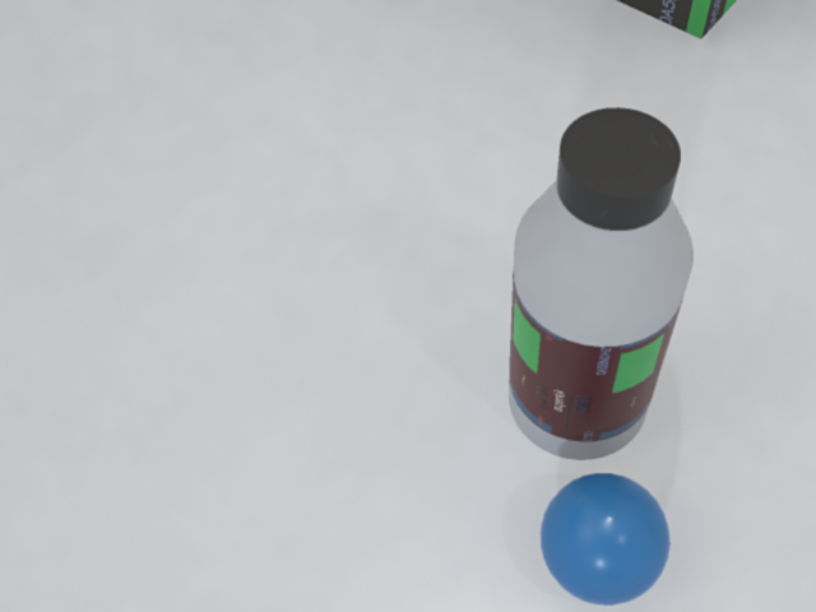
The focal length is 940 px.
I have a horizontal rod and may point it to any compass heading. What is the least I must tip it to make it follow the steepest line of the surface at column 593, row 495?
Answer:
Around 25 degrees.
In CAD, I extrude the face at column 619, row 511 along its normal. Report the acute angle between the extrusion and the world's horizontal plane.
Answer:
Around 82 degrees.
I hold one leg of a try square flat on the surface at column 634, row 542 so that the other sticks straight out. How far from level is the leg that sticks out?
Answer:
Around 60 degrees.
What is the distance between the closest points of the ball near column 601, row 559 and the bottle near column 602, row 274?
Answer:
Around 0.6 inches.
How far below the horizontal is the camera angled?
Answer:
Around 56 degrees.
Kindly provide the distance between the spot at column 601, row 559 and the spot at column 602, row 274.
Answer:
Around 3.4 inches.
